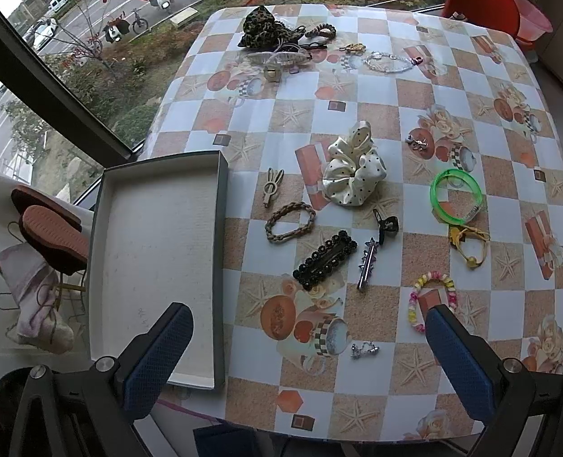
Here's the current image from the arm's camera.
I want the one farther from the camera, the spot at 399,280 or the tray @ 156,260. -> the tray @ 156,260
